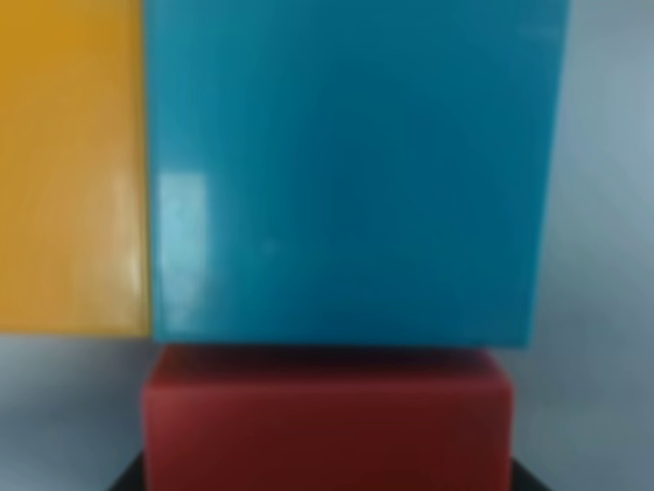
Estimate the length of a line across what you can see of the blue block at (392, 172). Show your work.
True size ≈ 4.4 cm
Edges: (150, 172), (547, 172)
Apparent size = 547 - 150 = 397 px
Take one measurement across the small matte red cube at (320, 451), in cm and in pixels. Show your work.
True size ≈ 4.3 cm
Edges: (146, 451), (510, 451)
Apparent size = 510 - 146 = 364 px
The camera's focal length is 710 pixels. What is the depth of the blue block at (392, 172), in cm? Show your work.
Depth = focal length × true size / apparent size = 710 × 4.4 / 397 = 7.9 cm
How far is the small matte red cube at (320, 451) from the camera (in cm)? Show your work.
Depth = focal length × true size / apparent size = 710 × 4.3 / 364 = 8.4 cm
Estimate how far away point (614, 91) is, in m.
0.107
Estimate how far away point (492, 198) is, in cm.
7.9
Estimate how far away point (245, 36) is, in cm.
7.5
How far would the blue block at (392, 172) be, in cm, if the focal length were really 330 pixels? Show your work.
Depth = focal length × true size / apparent size = 330 × 4.4 / 397 = 3.7 cm
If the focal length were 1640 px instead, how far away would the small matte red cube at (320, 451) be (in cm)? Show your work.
Depth = focal length × true size / apparent size = 1640 × 4.3 / 364 = 19.4 cm
